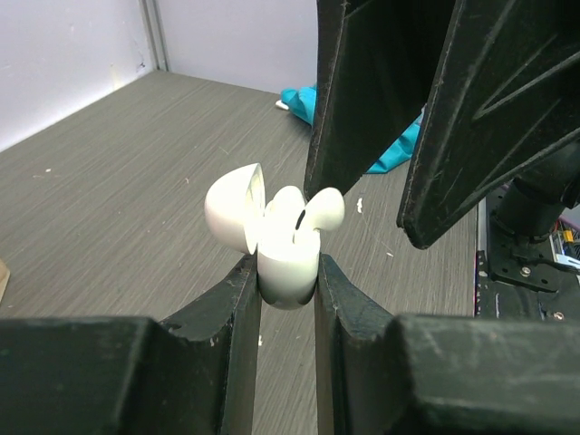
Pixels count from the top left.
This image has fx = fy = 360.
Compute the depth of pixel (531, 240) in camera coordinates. 16.7 in.
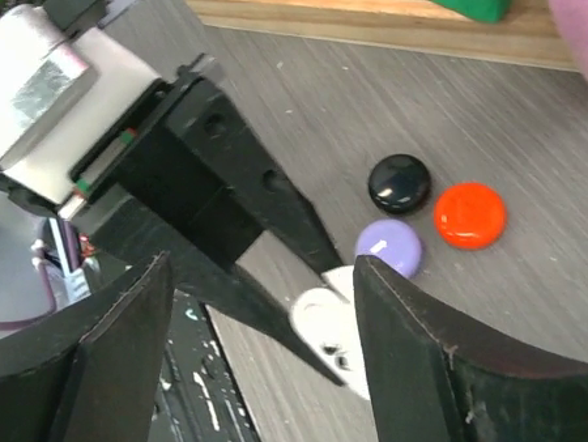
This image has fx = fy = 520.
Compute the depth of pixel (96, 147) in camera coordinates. 7.0 in.
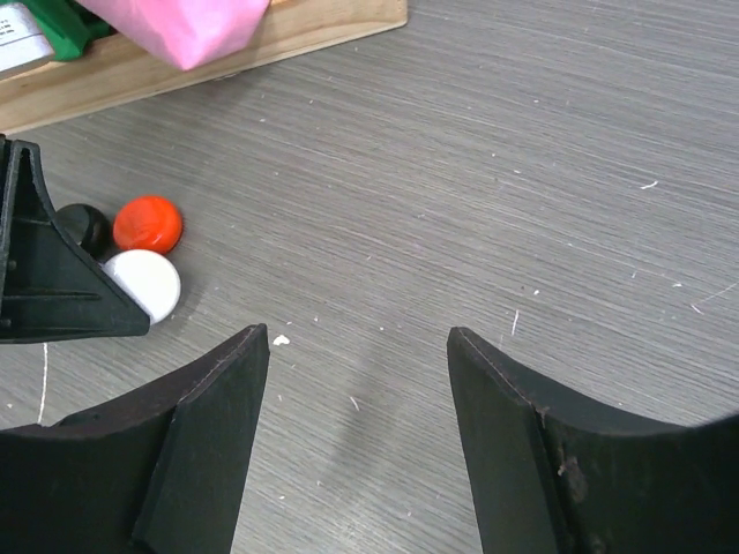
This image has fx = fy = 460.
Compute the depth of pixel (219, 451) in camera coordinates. 4.1 in.
